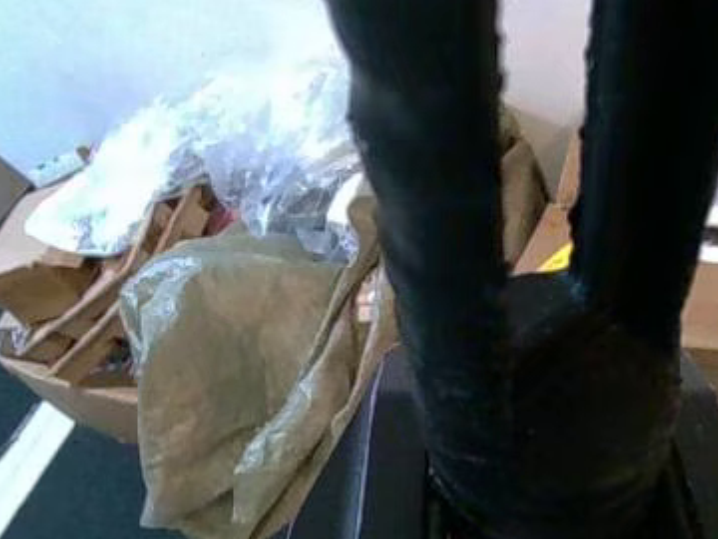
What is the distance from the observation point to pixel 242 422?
944mm

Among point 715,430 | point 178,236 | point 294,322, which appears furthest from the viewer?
point 178,236

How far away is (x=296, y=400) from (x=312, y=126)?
1.229ft

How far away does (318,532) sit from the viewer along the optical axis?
2.78 inches

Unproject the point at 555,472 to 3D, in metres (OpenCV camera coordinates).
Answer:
(0.016, 0.016, 0.063)

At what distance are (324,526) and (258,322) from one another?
0.907 metres

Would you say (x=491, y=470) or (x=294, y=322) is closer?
(x=491, y=470)

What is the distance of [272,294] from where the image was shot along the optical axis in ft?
3.232

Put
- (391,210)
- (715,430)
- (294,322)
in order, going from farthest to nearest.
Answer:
(294,322), (715,430), (391,210)

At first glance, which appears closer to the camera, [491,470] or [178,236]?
[491,470]

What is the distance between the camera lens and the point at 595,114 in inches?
2.33

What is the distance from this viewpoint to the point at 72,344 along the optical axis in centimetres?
136.3

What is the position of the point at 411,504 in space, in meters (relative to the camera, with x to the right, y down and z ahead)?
(0.005, 0.020, 0.071)

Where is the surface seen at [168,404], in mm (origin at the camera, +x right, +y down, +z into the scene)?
(-204, 146, 919)

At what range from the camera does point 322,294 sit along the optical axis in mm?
984

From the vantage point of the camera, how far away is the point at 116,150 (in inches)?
55.27

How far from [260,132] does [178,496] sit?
49.2 cm

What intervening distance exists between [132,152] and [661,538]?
4.482 feet

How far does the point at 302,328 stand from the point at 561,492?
921mm

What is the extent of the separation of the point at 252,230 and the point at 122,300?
189mm

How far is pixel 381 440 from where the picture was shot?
78mm

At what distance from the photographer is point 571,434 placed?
63mm

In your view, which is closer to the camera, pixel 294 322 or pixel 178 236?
pixel 294 322
